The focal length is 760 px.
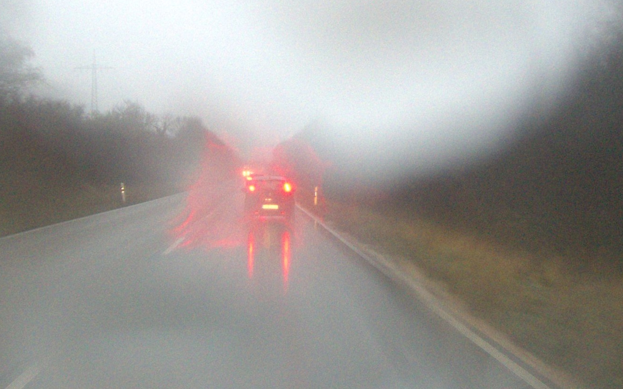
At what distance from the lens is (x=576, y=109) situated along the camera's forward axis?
1836cm

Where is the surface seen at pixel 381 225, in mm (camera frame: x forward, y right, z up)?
(22747, 2075, -868)

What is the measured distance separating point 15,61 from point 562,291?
2563cm

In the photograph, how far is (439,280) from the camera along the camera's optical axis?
1133 centimetres

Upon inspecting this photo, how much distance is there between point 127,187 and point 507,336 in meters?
30.3

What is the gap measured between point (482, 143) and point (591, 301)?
15450 mm

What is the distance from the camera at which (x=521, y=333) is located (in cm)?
758

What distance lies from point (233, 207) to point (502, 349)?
1726 cm

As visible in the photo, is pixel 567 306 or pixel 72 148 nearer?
pixel 567 306

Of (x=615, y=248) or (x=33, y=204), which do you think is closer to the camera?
(x=615, y=248)

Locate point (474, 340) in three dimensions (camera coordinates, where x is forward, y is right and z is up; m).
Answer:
(7.52, 1.58, -1.35)

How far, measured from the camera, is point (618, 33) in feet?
64.6

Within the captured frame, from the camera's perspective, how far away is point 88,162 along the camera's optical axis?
148 ft

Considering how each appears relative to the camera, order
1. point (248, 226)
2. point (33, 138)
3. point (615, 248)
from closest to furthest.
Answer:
1. point (615, 248)
2. point (248, 226)
3. point (33, 138)

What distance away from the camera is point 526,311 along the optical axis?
29.1ft

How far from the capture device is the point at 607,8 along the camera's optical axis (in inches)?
766

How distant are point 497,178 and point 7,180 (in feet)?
61.5

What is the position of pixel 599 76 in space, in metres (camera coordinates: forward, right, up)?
(20.34, 7.59, 2.96)

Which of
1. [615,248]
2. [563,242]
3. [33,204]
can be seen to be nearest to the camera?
[615,248]

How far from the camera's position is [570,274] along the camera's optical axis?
1387 centimetres

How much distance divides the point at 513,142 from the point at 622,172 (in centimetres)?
647

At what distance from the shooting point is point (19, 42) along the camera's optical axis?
1490 inches
